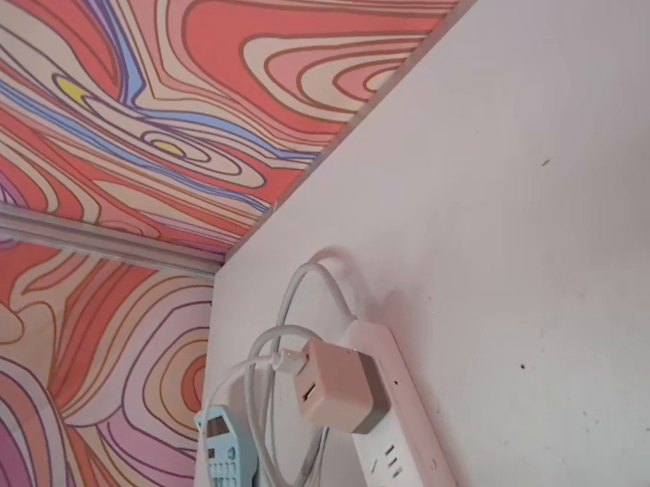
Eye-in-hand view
Query: Could you estimate how far the surface at (443, 108) is from the camera? Tell me briefly.
Result: Around 0.33 m.
Query: At what distance from the camera does the surface at (176, 14) appear? Tell me briefly.
Result: Depth: 0.42 m.
Query: How far is it from the surface at (9, 53) over to the surface at (443, 108)? Tell me briefly.
Result: Roughly 0.40 m in a straight line.
Query: Please tell me the depth of the surface at (9, 53) as seen from the camera. Tell me briefly.
Result: I'd say 0.47 m.
Query: Is the surface at (559, 230) nearer the camera than the surface at (596, 350), or is it the reverse? Tell me briefly.
Result: Closer: the surface at (596, 350)
